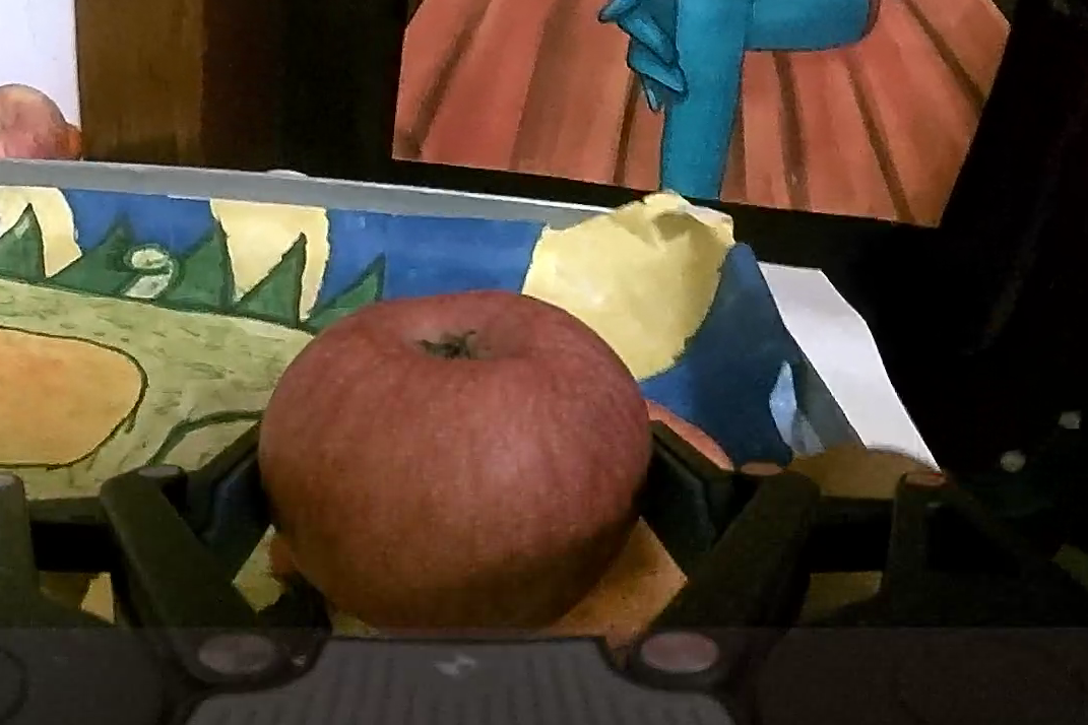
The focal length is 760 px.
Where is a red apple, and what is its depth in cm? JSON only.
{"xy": [454, 452], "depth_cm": 10.7}
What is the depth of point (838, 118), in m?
0.65
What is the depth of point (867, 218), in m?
0.71
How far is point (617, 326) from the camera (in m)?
0.32
